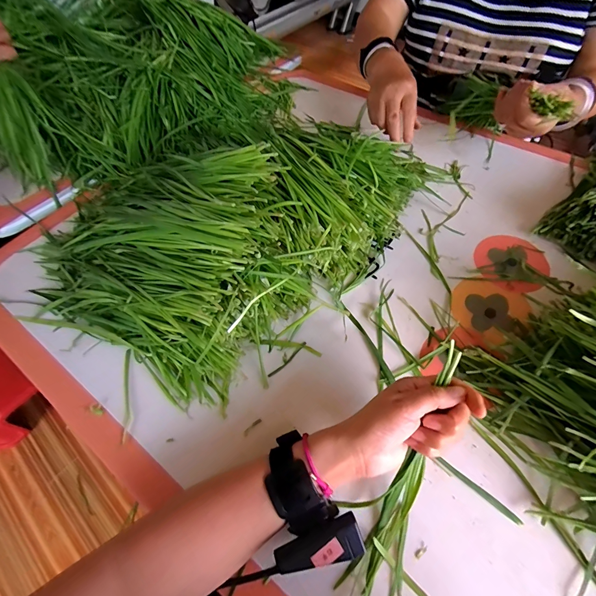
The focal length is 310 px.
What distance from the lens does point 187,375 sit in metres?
0.35

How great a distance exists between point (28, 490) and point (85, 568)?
1.09m

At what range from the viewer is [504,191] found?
1.663ft

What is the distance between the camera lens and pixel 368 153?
17.88 inches

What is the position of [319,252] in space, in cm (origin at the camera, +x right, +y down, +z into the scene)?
(2.5, -5.4, 36.5)

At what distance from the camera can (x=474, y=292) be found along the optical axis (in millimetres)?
406

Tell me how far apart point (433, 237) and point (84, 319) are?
48.6cm

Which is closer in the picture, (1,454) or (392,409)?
(392,409)

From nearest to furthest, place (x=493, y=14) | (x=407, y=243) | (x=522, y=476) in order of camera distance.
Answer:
1. (x=522, y=476)
2. (x=407, y=243)
3. (x=493, y=14)

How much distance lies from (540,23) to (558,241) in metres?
0.44

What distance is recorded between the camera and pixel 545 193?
0.50 metres

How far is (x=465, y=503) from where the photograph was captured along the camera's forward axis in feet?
0.94

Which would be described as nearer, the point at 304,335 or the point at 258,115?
the point at 304,335

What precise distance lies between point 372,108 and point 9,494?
1.45m

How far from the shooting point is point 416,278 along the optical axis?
0.42m

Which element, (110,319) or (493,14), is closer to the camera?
(110,319)

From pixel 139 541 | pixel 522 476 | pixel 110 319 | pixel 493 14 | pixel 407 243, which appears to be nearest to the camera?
pixel 139 541

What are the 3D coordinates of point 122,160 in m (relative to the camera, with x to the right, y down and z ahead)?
(-0.300, -0.234, 0.529)

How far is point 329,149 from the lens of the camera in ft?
1.51

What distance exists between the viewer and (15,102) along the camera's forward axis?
1.571 feet

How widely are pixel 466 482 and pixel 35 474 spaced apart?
4.157 ft

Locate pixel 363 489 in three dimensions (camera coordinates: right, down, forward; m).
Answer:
(0.062, 0.183, 0.297)

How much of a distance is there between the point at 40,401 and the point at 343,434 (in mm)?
1251
